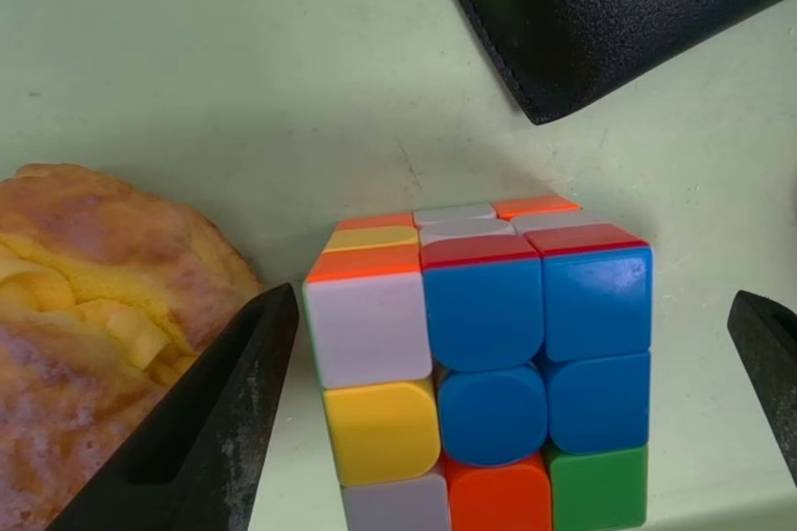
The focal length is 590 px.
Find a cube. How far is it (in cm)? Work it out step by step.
Position in the image: (482, 378)
Edge pixels: (440, 422), (546, 412)
Apparent size = √((546 - 440)² + (422 - 412)²) = 106 px
Physical size ≈ 1.8 cm
Depth = focal length × physical size / apparent size = 590 × 1.8 / 106 = 10.0 cm
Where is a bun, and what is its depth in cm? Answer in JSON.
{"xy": [25, 356], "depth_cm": 8.9}
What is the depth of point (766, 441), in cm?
17.6
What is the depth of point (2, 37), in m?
0.119
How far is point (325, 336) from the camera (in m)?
0.091
